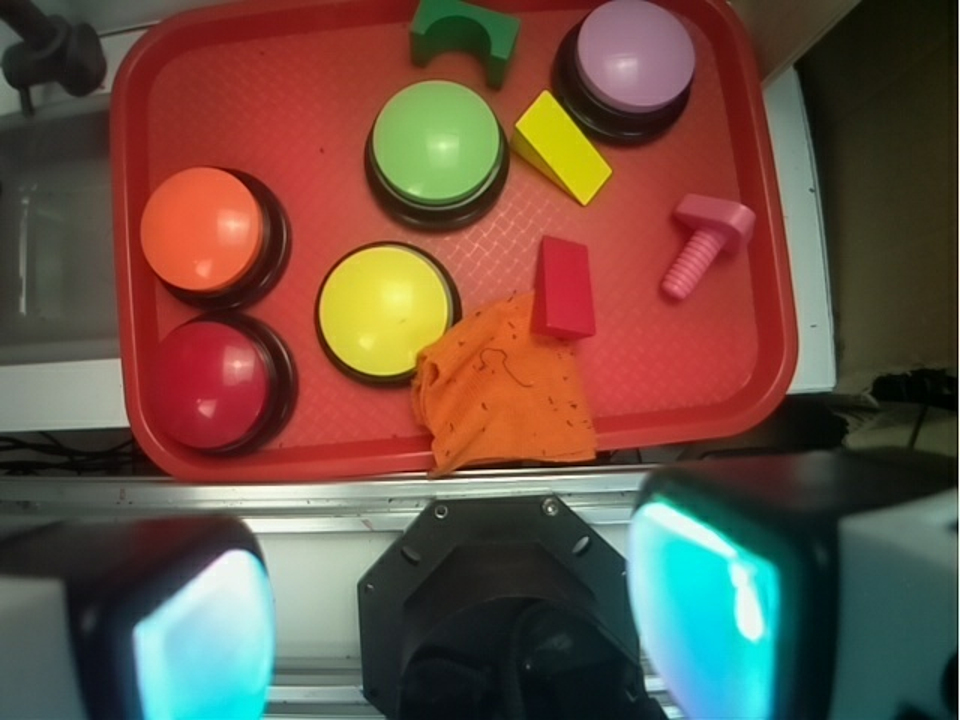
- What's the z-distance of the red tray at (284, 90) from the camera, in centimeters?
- about 30.6 centimeters
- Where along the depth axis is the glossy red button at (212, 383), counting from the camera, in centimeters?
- about 26.2 centimeters
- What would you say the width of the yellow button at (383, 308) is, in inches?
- about 2.6 inches
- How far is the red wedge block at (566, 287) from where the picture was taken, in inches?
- about 11.2 inches
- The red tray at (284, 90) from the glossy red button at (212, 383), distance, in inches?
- about 7.5 inches
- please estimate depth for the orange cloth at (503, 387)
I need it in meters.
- about 0.273 meters
